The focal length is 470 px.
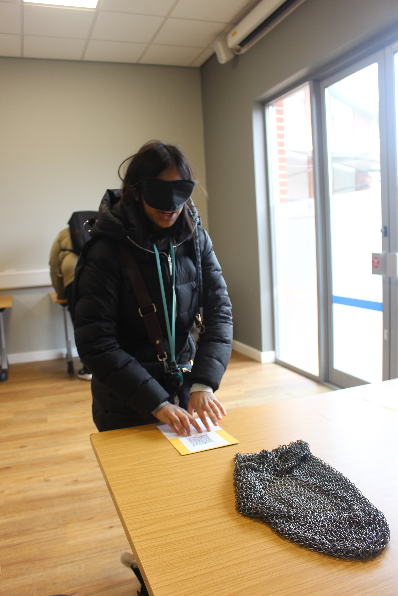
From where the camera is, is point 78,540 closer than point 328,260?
Yes

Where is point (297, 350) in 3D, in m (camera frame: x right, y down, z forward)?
(0.87, 0.47, 4.14)

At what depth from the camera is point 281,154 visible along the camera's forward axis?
163 inches

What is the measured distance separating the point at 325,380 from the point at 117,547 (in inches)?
90.6

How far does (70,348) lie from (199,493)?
372cm

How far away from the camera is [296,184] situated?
3932 millimetres

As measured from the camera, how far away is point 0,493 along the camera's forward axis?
2338 mm

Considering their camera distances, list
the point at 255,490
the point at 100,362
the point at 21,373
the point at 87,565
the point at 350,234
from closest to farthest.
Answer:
the point at 255,490
the point at 100,362
the point at 87,565
the point at 350,234
the point at 21,373

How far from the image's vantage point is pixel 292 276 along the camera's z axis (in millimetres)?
4102

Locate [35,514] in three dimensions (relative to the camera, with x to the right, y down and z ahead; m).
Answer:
(-0.75, 1.00, 2.15)

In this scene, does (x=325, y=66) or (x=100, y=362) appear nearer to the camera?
(x=100, y=362)

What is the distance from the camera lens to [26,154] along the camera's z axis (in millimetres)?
4758

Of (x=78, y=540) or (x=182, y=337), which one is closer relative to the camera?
(x=182, y=337)

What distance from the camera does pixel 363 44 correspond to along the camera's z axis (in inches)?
116

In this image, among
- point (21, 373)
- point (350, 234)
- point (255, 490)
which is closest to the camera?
point (255, 490)

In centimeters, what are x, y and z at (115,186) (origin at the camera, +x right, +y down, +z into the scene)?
(-92, -122, 510)

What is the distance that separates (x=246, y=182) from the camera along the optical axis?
4.43m

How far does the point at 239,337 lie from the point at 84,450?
2.42 m

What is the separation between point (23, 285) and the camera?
4816 millimetres

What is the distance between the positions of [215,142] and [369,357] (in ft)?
9.73

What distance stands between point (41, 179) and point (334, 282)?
315cm

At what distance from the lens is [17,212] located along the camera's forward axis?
15.7ft

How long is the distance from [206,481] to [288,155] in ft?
11.7
